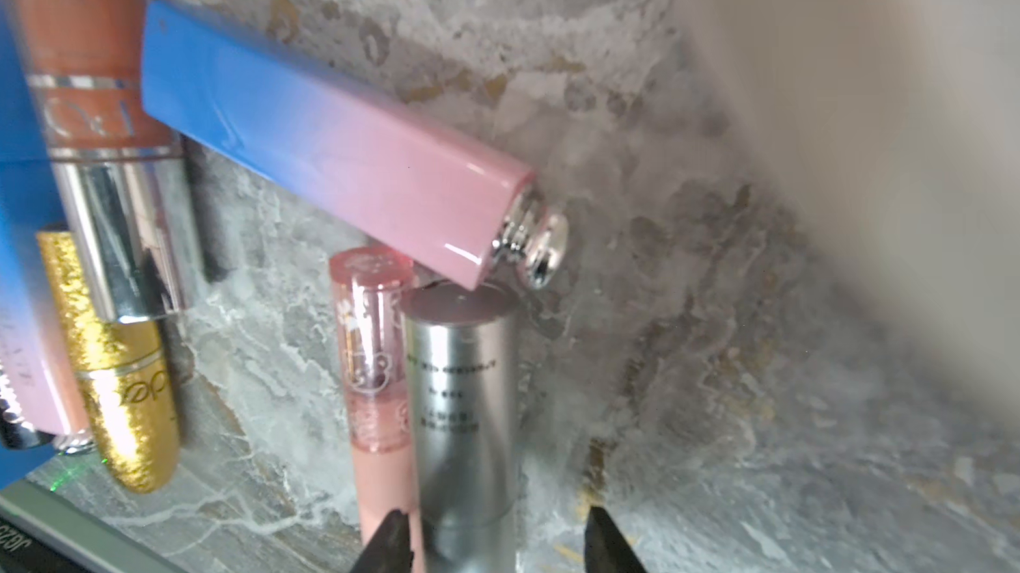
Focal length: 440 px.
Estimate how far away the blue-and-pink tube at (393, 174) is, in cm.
7.6
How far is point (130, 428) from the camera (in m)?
0.116
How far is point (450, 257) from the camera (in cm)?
7.2
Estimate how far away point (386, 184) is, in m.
0.072
